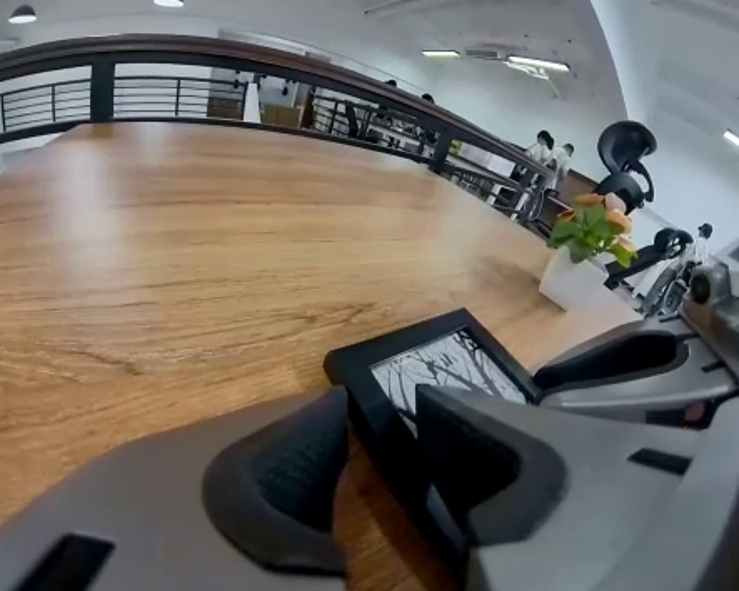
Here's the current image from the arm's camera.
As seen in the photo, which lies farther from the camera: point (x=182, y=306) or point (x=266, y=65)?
point (x=266, y=65)
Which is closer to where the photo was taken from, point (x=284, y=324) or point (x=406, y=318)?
point (x=284, y=324)
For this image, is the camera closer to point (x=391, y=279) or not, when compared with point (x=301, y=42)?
yes
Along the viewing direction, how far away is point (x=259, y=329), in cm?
13.4 centimetres
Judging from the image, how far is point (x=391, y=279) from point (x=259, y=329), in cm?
11.3 centimetres
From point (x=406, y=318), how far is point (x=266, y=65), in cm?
78.4 centimetres
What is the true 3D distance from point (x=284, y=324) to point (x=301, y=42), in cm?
647.1 centimetres
